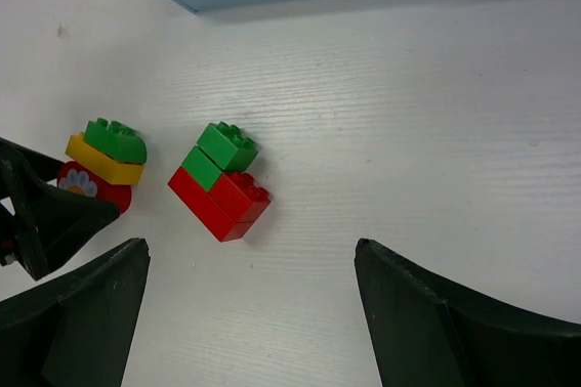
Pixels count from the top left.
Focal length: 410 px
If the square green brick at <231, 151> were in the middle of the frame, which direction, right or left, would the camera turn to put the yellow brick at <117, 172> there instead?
left
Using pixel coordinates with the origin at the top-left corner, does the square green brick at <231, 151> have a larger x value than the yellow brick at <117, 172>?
yes
